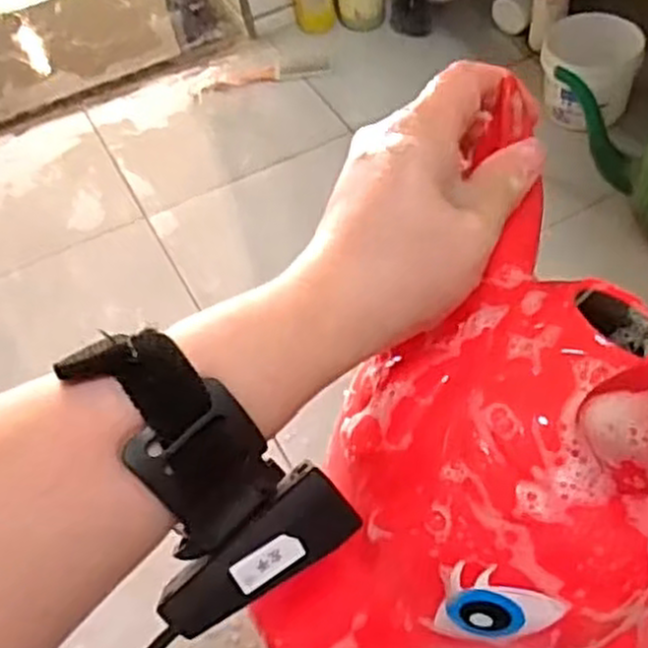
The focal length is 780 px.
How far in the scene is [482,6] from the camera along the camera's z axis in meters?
1.142

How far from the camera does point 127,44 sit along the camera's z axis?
1.236 m

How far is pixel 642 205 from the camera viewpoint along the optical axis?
0.816 m

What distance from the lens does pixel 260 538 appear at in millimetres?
257

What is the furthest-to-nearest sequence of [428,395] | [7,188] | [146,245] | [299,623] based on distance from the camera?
[7,188], [146,245], [299,623], [428,395]

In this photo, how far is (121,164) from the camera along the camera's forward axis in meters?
1.069

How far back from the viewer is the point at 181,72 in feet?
3.808

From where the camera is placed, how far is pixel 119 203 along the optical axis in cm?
103.0

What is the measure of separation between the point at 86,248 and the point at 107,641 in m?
0.498

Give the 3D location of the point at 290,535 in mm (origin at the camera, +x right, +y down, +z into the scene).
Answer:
(-11, 71, 259)

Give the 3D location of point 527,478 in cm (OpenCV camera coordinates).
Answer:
(6.8, 5.2, 25.3)

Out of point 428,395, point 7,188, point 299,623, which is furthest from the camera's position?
point 7,188

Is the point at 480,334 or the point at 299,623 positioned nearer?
the point at 480,334

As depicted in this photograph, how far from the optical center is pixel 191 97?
3.747ft

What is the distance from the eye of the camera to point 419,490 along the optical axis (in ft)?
0.881

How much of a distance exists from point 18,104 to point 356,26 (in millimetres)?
492

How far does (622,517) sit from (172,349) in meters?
0.160

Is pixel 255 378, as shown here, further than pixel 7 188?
No

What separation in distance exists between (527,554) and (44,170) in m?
0.981

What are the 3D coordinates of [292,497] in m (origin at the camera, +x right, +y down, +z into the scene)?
(-0.010, 0.059, 0.260)

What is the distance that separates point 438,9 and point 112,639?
3.103 ft

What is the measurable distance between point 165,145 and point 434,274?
0.896m
